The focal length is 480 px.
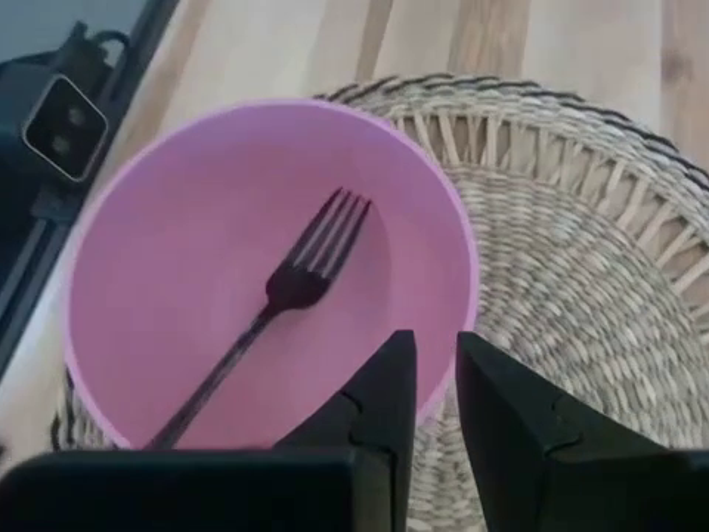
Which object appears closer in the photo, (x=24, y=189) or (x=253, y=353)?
(x=253, y=353)

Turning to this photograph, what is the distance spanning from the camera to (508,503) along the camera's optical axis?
7.0cm

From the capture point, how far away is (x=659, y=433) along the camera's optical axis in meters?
0.197

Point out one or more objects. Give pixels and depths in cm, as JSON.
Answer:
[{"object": "dark fork", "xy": [279, 303], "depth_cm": 22.5}, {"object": "bowl", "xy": [183, 296], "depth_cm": 22.1}]

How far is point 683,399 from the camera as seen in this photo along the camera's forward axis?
7.95 inches

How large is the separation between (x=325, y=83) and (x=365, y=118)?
0.123 meters

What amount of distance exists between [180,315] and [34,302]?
0.300 feet

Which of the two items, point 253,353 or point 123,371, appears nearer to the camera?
point 123,371

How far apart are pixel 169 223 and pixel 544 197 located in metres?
0.186

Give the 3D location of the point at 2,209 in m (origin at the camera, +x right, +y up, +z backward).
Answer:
(-0.191, 0.031, -0.273)

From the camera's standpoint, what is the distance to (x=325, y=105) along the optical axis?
0.645 ft

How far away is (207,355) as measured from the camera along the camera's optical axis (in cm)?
22.0

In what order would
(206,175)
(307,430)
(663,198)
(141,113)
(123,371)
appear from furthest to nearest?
(141,113)
(663,198)
(206,175)
(123,371)
(307,430)

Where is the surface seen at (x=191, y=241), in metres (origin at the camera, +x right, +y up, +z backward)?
(-0.072, 0.011, -0.217)

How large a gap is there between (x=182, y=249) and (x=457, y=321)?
12.5cm

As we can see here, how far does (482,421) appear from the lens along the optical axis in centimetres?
8.2

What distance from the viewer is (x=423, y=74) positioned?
28.6cm

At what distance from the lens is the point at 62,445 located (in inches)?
8.62
